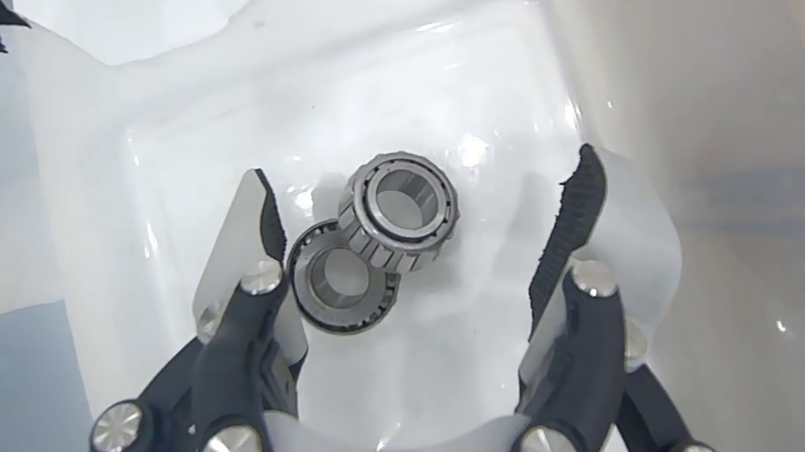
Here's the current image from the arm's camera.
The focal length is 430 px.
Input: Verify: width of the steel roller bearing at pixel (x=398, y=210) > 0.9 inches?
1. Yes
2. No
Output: 1
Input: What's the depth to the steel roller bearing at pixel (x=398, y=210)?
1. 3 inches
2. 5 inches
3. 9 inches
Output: 2
